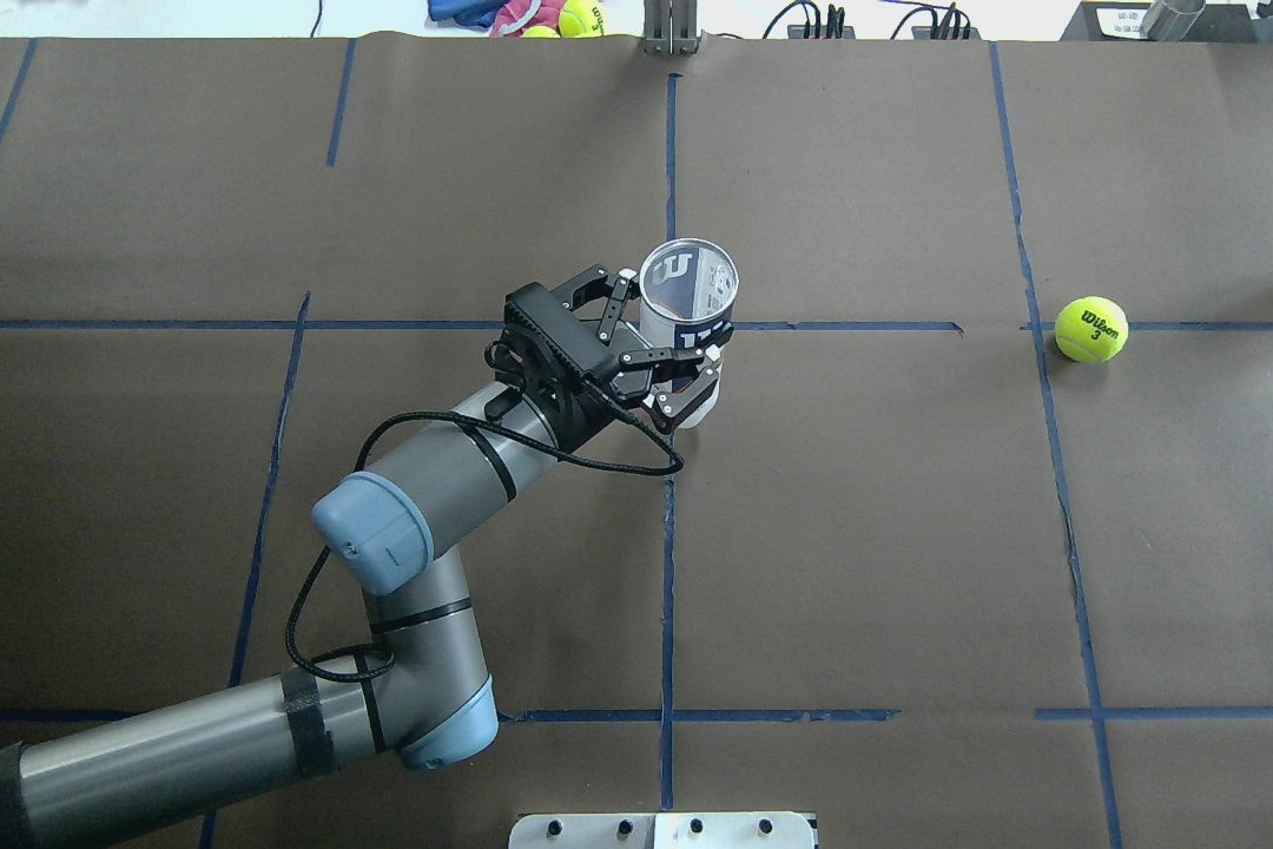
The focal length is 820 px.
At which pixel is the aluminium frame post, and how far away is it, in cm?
(670, 26), 99.1 cm
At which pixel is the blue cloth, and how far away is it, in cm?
(481, 13), 117.3 cm
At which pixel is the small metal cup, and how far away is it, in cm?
(1162, 15), 107.6 cm
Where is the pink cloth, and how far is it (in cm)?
(508, 14), 116.6 cm
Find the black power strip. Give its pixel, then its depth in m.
(799, 21), 1.145 m
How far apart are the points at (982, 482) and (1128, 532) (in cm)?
14.8
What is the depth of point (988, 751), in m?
0.748
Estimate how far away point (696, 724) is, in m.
0.755
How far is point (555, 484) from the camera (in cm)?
83.4
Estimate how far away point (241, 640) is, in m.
0.773
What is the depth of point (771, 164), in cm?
97.7
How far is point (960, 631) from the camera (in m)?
0.788
